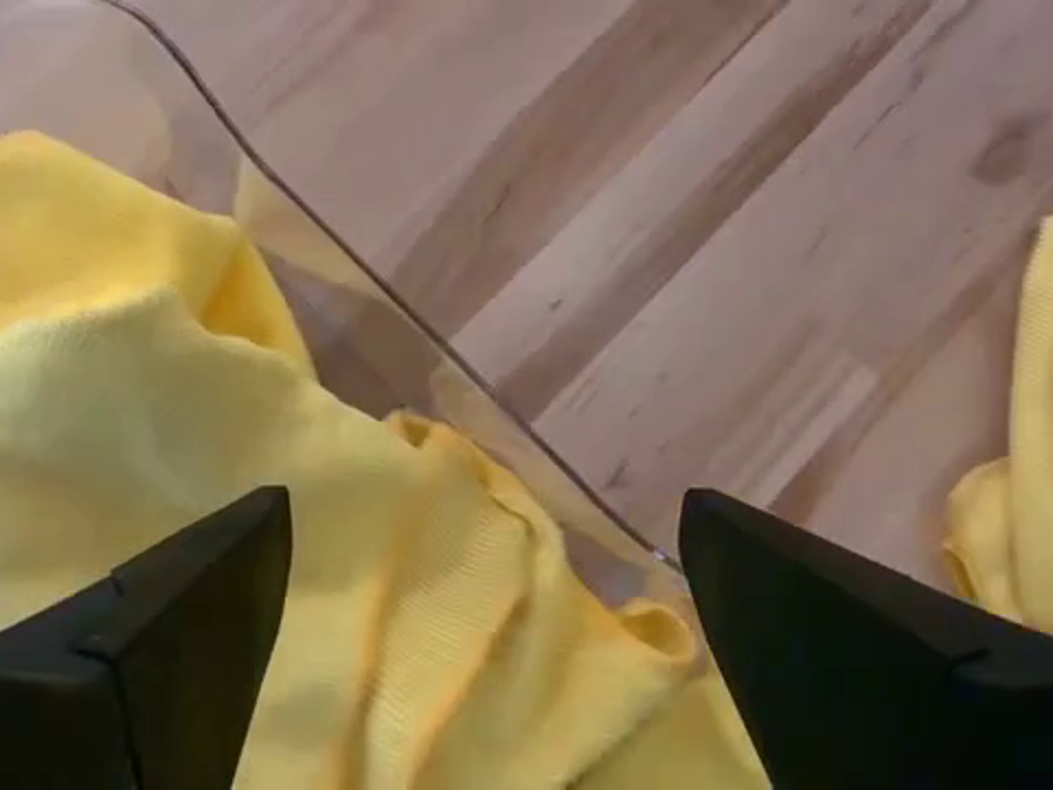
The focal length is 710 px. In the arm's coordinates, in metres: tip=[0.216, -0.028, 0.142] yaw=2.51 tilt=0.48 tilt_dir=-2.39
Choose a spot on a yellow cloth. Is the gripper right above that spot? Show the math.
Yellow cloth: at (1036, 505)
Spot straight below the gripper: (435, 508)
Error right in the image ≈ 0.227 m
Error up in the image ≈ -0.001 m
Image right, in the arm's axes = (cos(yaw), sin(yaw)) = (cos(2.51), sin(2.51)) = (-0.807, 0.590)
Image up, in the arm's axes = (-sin(yaw), cos(yaw)) = (-0.590, -0.807)
Move = error right × image right + error up × image up = 0.227 × (-0.807, 0.590) + (-0.001) × (-0.590, -0.807) = (-0.183, 0.135) m
New position = tip + move = (0.216, -0.028) + (-0.183, 0.135) = (0.033, 0.107) m
Distance to move = √((-0.183)² + 0.135²) = 0.227 m
Lined up (within 0.02 m)? 0.227 ≥ 0.02, so no
